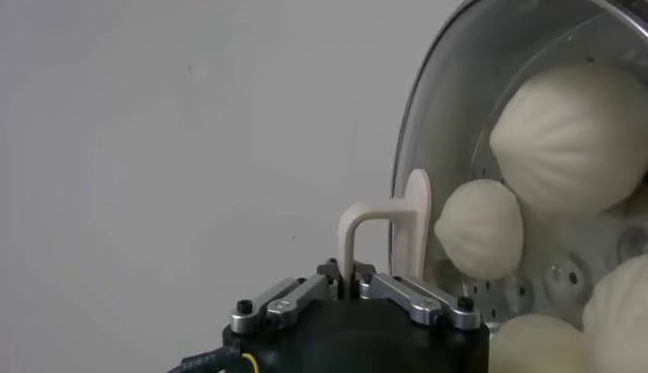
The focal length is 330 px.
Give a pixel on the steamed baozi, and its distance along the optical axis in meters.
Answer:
(572, 137), 0.152 meters

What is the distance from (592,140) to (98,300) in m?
0.606

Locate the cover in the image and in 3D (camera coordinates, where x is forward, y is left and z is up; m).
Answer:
[429, 122], at (0.268, -0.083, 0.054)

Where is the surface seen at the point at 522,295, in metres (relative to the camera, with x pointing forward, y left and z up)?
(0.237, -0.141, -0.076)

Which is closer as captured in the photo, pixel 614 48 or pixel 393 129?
pixel 614 48

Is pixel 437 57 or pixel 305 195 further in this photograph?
pixel 305 195

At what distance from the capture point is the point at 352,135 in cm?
45.2

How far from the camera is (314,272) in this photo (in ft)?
1.608

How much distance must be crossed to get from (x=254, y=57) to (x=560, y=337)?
0.418 metres

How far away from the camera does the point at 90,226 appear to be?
1.547ft

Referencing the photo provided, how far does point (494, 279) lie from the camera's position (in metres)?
0.270

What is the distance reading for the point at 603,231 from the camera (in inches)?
6.91

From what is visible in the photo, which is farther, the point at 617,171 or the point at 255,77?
the point at 255,77

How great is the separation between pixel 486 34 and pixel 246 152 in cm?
32.6

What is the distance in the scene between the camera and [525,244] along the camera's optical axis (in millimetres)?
232

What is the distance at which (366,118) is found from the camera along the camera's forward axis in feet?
1.472

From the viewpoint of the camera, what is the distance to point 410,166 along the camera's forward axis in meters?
0.295

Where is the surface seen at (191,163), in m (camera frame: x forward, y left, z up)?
(0.455, 0.186, 0.036)

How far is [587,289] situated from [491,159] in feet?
0.401

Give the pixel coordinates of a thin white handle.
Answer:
(378, 209)
